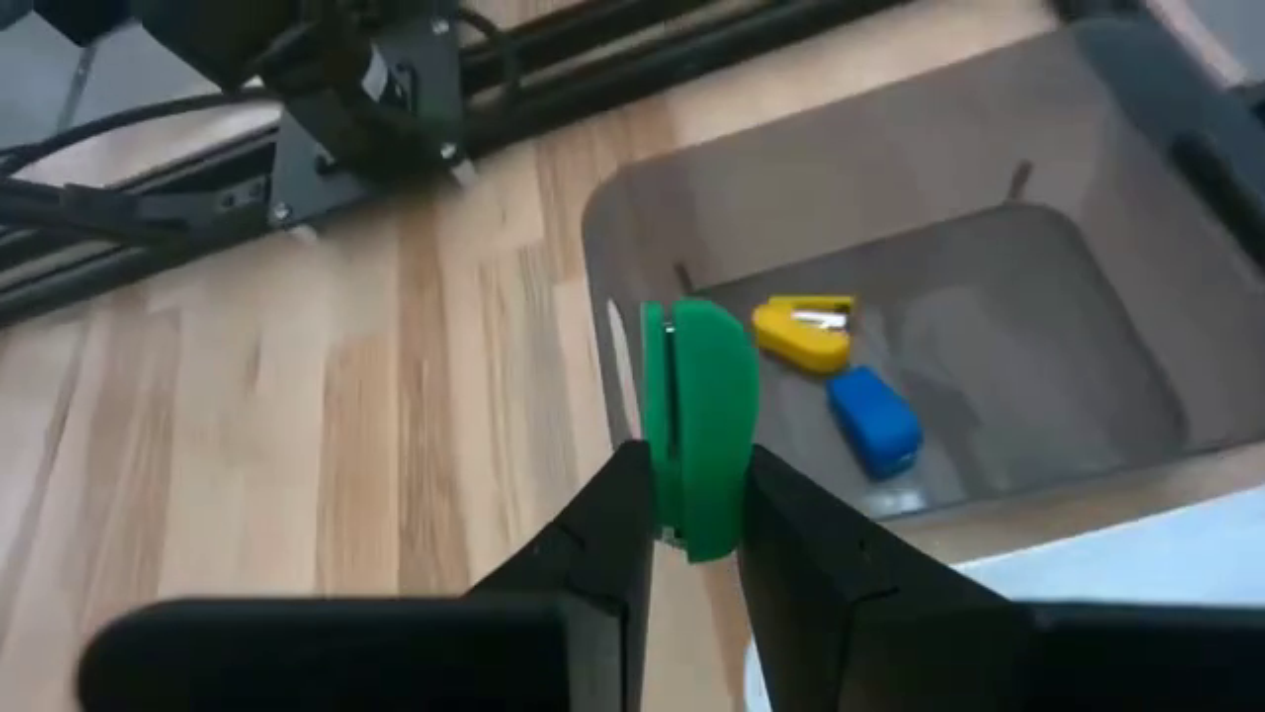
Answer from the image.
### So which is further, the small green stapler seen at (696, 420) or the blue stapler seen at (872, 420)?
The blue stapler.

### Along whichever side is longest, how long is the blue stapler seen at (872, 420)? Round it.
4 cm.

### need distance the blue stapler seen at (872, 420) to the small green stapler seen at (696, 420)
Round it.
15 cm.

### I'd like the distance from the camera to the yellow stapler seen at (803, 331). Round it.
25 cm.

